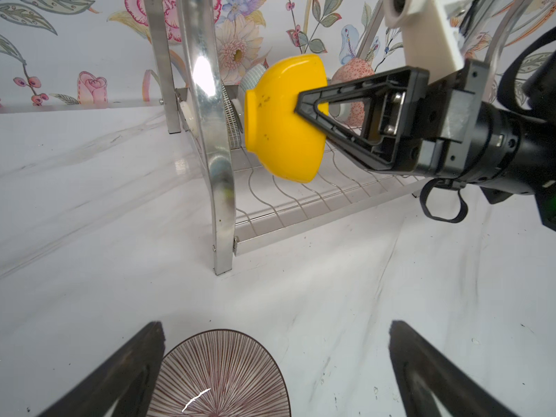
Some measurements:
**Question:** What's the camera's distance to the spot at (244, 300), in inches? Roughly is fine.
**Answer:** 11 inches

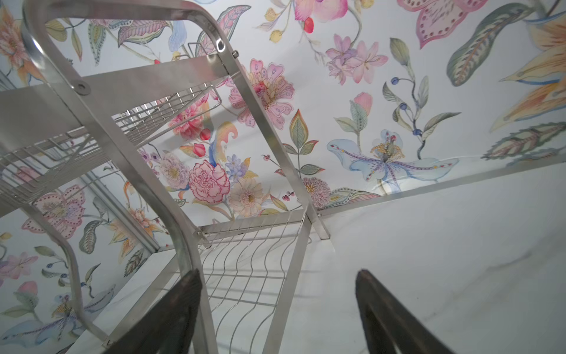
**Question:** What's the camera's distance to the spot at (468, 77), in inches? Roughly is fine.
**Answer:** 12 inches

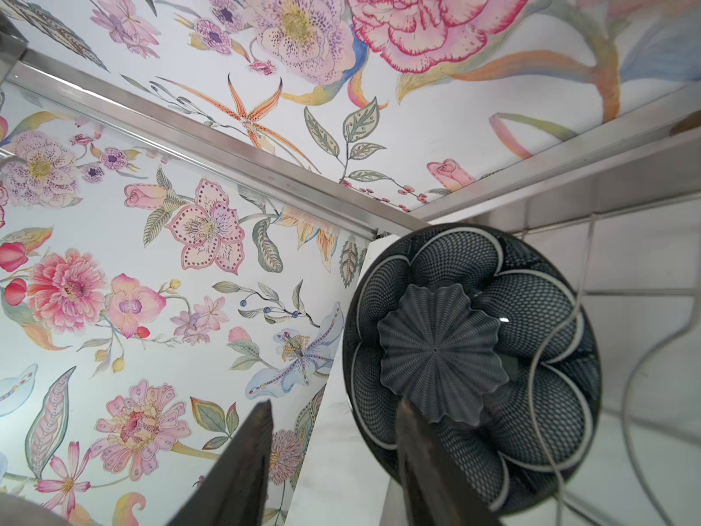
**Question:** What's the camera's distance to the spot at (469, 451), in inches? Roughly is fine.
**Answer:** 6 inches

